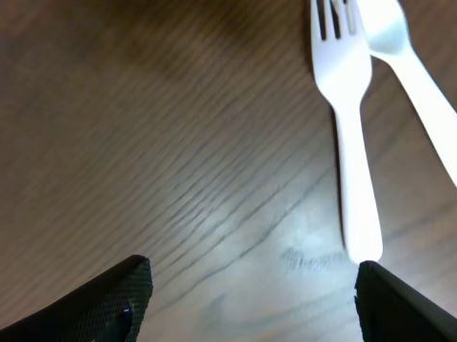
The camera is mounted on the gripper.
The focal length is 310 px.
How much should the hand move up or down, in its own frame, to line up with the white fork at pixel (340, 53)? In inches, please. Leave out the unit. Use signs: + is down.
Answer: -2.4
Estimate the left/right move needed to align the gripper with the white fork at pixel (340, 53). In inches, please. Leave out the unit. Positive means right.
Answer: +1.7
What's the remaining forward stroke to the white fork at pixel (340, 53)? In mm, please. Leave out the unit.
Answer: 90
